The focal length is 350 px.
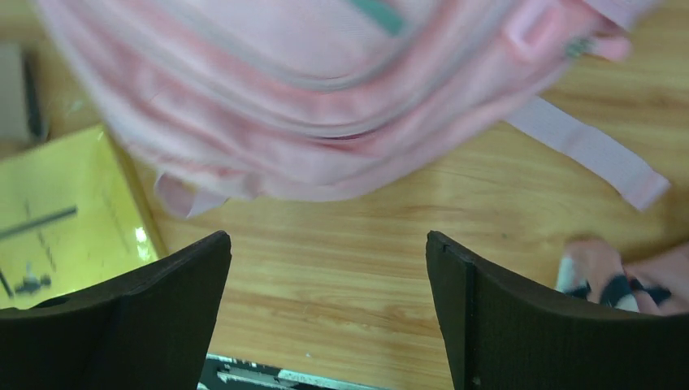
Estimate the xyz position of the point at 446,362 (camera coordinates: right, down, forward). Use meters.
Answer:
(0.087, 0.141, 0.288)

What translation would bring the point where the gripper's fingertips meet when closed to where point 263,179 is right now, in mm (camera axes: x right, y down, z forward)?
(-42, -28, 65)

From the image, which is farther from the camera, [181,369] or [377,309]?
[377,309]

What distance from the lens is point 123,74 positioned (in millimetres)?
200

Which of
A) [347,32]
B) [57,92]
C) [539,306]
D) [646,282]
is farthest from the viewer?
[57,92]

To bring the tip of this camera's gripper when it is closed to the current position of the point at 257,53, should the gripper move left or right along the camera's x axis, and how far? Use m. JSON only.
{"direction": "left", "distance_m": 0.036}

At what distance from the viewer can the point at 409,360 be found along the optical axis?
29.3 centimetres

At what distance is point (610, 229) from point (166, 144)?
0.302m

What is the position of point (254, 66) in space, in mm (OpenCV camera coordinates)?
(-45, -67, 183)

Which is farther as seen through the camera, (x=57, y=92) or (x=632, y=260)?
(x=57, y=92)

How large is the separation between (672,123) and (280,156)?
25.7cm

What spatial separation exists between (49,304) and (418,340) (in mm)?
266

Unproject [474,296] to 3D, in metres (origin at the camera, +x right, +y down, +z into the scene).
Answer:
(0.036, 0.028, 0.094)

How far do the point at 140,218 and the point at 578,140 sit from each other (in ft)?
1.105

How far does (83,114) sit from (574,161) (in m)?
0.384

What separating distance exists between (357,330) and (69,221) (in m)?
0.262

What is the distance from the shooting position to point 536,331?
6.4cm

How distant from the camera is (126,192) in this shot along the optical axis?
28.2 cm

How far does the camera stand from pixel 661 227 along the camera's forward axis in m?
0.243

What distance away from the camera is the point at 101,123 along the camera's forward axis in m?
0.289

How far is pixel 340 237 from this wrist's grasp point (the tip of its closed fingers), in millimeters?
131

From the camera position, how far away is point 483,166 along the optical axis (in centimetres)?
25.2

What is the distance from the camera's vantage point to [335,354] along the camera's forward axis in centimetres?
30.1

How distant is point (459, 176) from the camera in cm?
25.6

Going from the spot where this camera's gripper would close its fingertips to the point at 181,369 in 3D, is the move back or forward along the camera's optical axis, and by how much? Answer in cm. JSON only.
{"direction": "back", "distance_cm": 4.6}

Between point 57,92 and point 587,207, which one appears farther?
point 57,92

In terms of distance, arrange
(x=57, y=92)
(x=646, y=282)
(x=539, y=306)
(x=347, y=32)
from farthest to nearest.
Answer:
1. (x=57, y=92)
2. (x=646, y=282)
3. (x=347, y=32)
4. (x=539, y=306)
